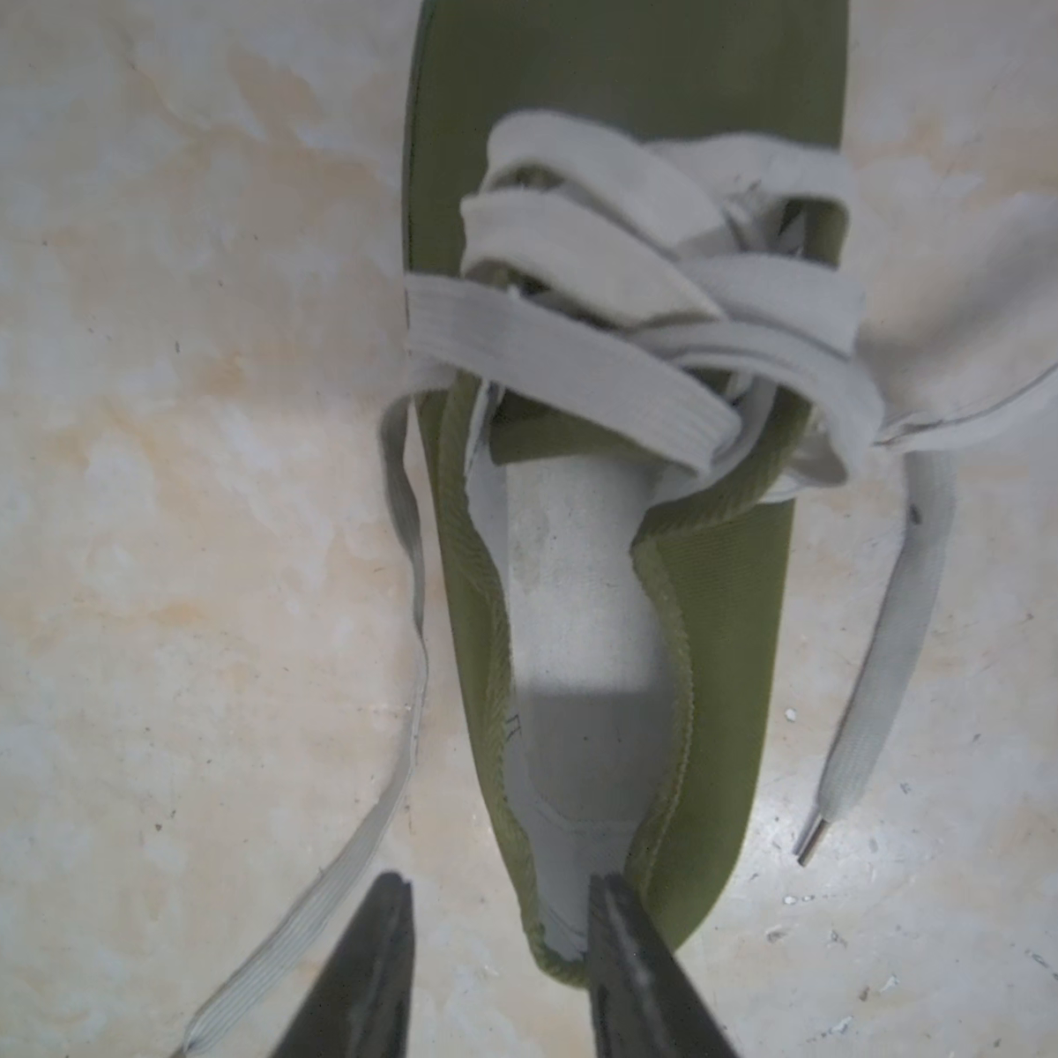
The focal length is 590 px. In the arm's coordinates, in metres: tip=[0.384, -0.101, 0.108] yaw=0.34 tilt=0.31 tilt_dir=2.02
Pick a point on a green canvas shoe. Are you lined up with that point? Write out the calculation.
Green canvas shoe: pixel (644, 387)
Where the gripper would land: (493, 673)
Error right in the picture ~ 0.023 m
Error up in the picture ~ 0.075 m
Picture right, in the arm's axes = (cos(yaw), sin(yaw)) = (cos(0.34), sin(0.34)) = (0.943, 0.333)
Picture up, in the arm's axes = (-sin(yaw), cos(yaw)) = (-0.333, 0.943)
Move = error right * picture right + error up * picture up = 0.023 * (0.943, 0.333) + 0.075 * (-0.333, 0.943) = (-0.003, 0.078) m
Target = tip + move = (0.384, -0.101) + (-0.003, 0.078) = (0.381, -0.023) m
Distance to move = sqrt((-0.003)**2 + 0.078**2) = 0.078 m
Lined up (within 0.02 m)? 0.078 >= 0.02, so no
